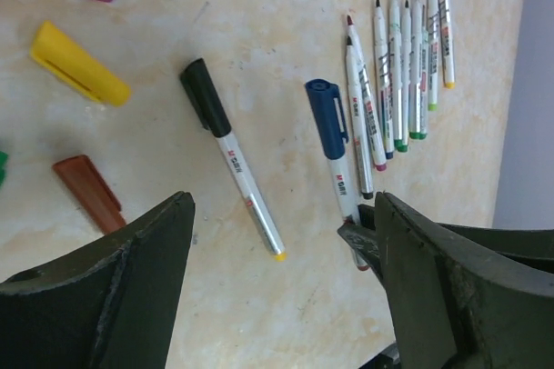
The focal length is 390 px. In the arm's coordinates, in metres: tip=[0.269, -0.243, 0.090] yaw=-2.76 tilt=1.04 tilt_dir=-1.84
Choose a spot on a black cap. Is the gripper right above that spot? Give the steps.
Black cap: at (195, 77)
Where the gripper would land: (175, 177)
Offset right in the picture ~ 0.006 m
Offset up in the picture ~ 0.050 m
Picture right, in the arm's axes = (cos(yaw), sin(yaw)) = (cos(-2.76), sin(-2.76)) = (-0.928, -0.372)
Picture up, in the arm's axes = (-sin(yaw), cos(yaw)) = (0.372, -0.928)
Move = offset right * picture right + offset up * picture up = 0.006 * (-0.928, -0.372) + 0.050 * (0.372, -0.928) = (0.013, -0.049) m
Goal = tip + move = (0.269, -0.243) + (0.013, -0.049) = (0.282, -0.292) m
Length of the move = sqrt(0.013**2 + (-0.049)**2) = 0.051 m
Lined up (within 0.02 m)? 0.051 >= 0.02, so no
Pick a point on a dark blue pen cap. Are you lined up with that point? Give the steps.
Dark blue pen cap: at (323, 92)
Where the gripper would land: (175, 177)
Offset right in the picture ~ 0.033 m
Offset up in the picture ~ 0.043 m
Picture right, in the arm's axes = (cos(yaw), sin(yaw)) = (cos(-2.76), sin(-2.76)) = (-0.928, -0.372)
Picture up, in the arm's axes = (-sin(yaw), cos(yaw)) = (0.372, -0.928)
Move = offset right * picture right + offset up * picture up = 0.033 * (-0.928, -0.372) + 0.043 * (0.372, -0.928) = (-0.015, -0.052) m
Goal = tip + move = (0.269, -0.243) + (-0.015, -0.052) = (0.254, -0.295) m
Length of the move = sqrt((-0.015)**2 + (-0.052)**2) = 0.054 m
Lined up (within 0.02 m)? 0.054 >= 0.02, so no
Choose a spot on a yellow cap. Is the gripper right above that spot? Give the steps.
Yellow cap: at (58, 53)
Where the gripper would land: (175, 177)
Offset right in the picture ~ -0.056 m
Offset up in the picture ~ 0.056 m
Picture right, in the arm's axes = (cos(yaw), sin(yaw)) = (cos(-2.76), sin(-2.76)) = (-0.928, -0.372)
Picture up, in the arm's axes = (-sin(yaw), cos(yaw)) = (0.372, -0.928)
Move = offset right * picture right + offset up * picture up = -0.056 * (-0.928, -0.372) + 0.056 * (0.372, -0.928) = (0.073, -0.031) m
Goal = tip + move = (0.269, -0.243) + (0.073, -0.031) = (0.342, -0.274) m
Length of the move = sqrt(0.073**2 + (-0.031)**2) = 0.079 m
Lined up (within 0.02 m)? 0.079 >= 0.02, so no
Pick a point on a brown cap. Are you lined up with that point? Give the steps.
Brown cap: at (79, 175)
Where the gripper would land: (175, 177)
Offset right in the picture ~ -0.050 m
Offset up in the picture ~ 0.008 m
Picture right, in the arm's axes = (cos(yaw), sin(yaw)) = (cos(-2.76), sin(-2.76)) = (-0.928, -0.372)
Picture up, in the arm's axes = (-sin(yaw), cos(yaw)) = (0.372, -0.928)
Move = offset right * picture right + offset up * picture up = -0.050 * (-0.928, -0.372) + 0.008 * (0.372, -0.928) = (0.049, 0.011) m
Goal = tip + move = (0.269, -0.243) + (0.049, 0.011) = (0.318, -0.232) m
Length of the move = sqrt(0.049**2 + 0.011**2) = 0.050 m
Lined up (within 0.02 m)? 0.050 >= 0.02, so no
